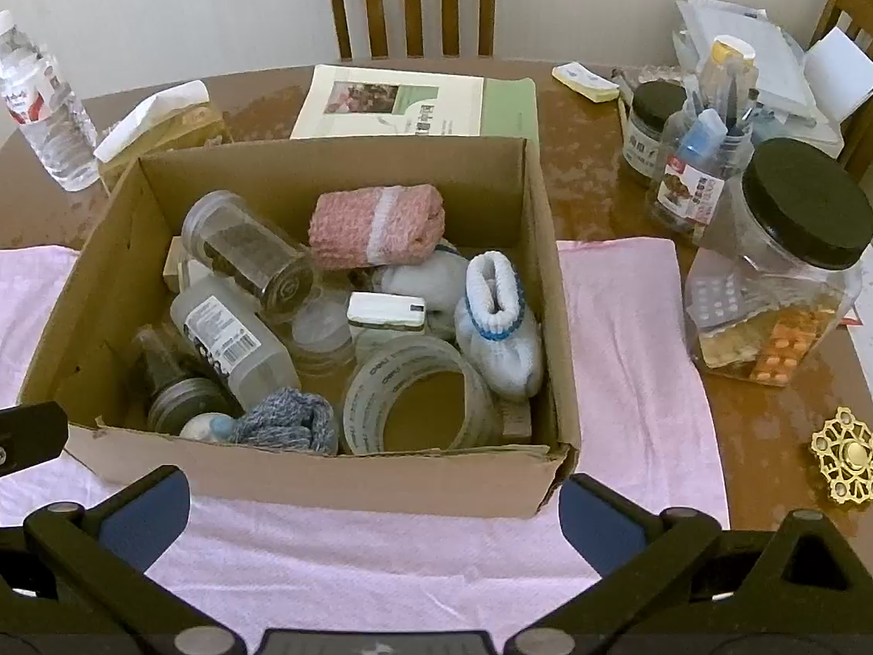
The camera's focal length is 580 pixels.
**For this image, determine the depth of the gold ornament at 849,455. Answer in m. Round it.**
The gold ornament at 849,455 is at a depth of 0.29 meters.

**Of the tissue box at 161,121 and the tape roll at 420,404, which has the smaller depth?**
Of the tissue box at 161,121 and the tape roll at 420,404, the lower depth value goes to the tape roll.

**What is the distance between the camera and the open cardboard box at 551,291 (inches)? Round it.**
The range from the camera to the open cardboard box at 551,291 is 11 inches.

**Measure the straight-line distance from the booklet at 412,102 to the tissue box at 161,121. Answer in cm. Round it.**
Measured in 3D, the distance from the booklet at 412,102 to the tissue box at 161,121 is 25 centimeters.

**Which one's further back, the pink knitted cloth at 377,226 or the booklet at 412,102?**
When the pink knitted cloth at 377,226 and the booklet at 412,102 are compared by camera distance, the farther is the booklet.

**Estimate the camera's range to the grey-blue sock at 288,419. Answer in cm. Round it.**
From the lens, the grey-blue sock at 288,419 is about 29 centimeters away.

